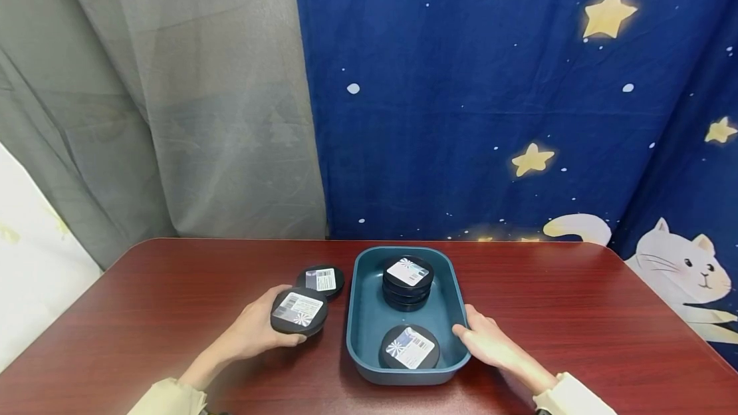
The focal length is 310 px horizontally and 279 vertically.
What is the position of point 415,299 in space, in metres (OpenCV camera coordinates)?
(0.075, 0.165, 0.500)

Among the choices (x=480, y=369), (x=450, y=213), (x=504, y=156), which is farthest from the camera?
(x=450, y=213)

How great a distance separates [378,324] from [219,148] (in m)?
0.42

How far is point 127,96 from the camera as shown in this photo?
596 mm

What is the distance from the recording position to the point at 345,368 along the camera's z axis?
426 mm

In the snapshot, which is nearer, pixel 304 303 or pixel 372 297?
pixel 304 303

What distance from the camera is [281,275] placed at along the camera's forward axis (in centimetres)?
55.5

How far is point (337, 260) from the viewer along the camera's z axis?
598 mm

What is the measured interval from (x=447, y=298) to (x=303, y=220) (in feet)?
1.04

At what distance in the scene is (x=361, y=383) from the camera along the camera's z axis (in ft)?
1.34

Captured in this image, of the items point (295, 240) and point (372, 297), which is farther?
point (295, 240)

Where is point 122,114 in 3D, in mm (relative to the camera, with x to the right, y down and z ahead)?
(-449, -189, 615)

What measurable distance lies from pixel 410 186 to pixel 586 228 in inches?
15.73

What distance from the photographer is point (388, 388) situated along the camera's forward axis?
40.1 centimetres

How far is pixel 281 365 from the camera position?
1.402ft

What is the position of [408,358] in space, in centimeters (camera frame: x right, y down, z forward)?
(5.3, 22.3, 41.2)

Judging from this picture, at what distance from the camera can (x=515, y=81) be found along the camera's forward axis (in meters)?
0.47

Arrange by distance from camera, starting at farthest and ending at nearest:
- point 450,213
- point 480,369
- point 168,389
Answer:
point 450,213 → point 480,369 → point 168,389

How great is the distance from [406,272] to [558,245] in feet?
1.33

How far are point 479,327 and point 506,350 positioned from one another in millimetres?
46

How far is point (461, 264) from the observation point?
610 millimetres

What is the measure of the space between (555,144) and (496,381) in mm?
439

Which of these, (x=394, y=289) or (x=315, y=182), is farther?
(x=315, y=182)
